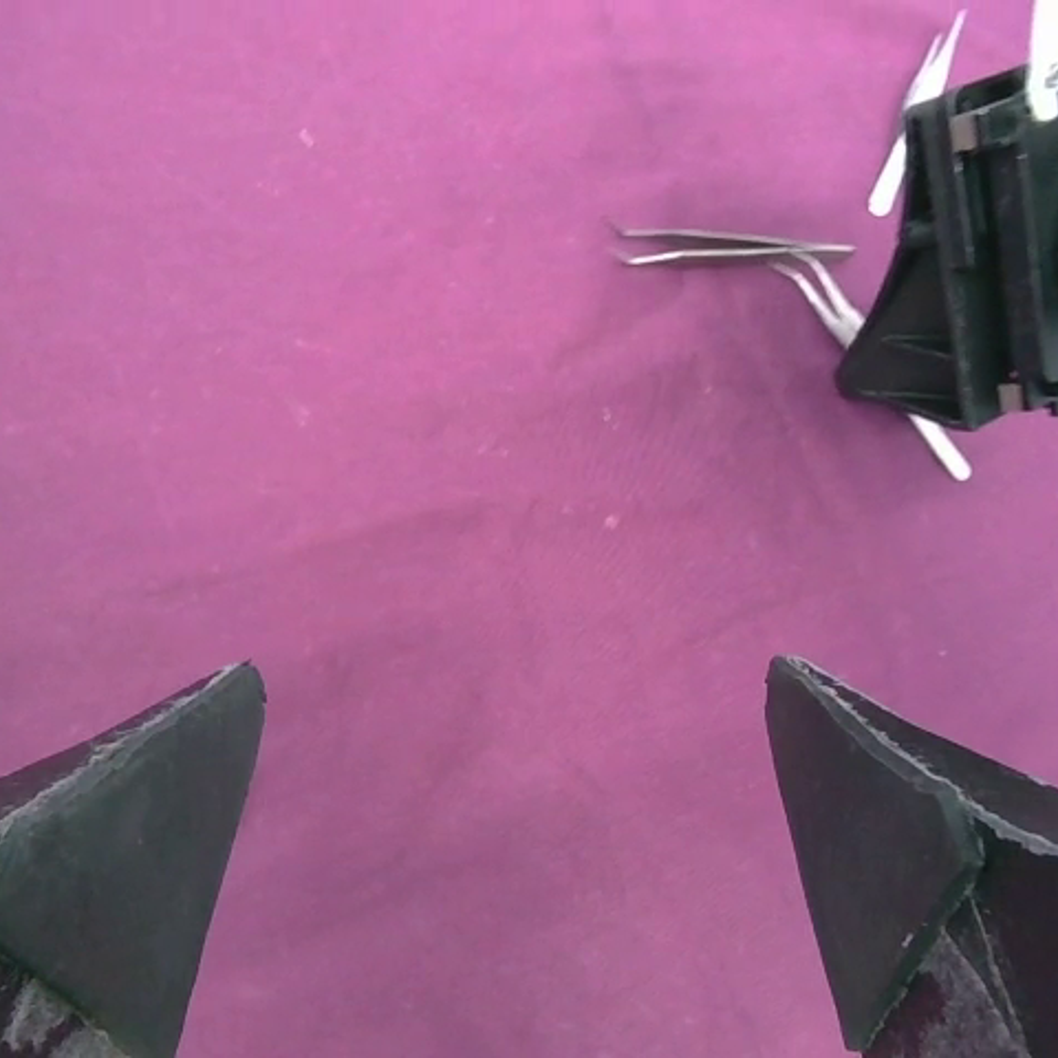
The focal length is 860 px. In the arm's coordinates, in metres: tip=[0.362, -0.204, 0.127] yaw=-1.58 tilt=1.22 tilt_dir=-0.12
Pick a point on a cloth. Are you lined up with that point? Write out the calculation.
Cloth: at (252, 351)
Going straight down, the gripper lands at: (420, 752)
Gap right in the image: about -0.060 m
Gap up in the image: about 0.121 m
Image right, in the arm's axes = (cos(yaw), sin(yaw)) = (cos(-1.58), sin(-1.58)) = (-0.009, -1.000)
Image up, in the arm's axes = (-sin(yaw), cos(yaw)) = (1.000, -0.009)
Move = gap right * image right + gap up * image up = -0.060 * (-0.009, -1.000) + 0.121 * (1.000, -0.009) = (0.122, 0.059) m
Goal = tip + move = (0.362, -0.204) + (0.122, 0.059) = (0.484, -0.145) m
Distance to move = sqrt(0.122^2 + 0.059^2) = 0.136 m
Lined up (within 0.02 m)? 0.136 >= 0.02, so no
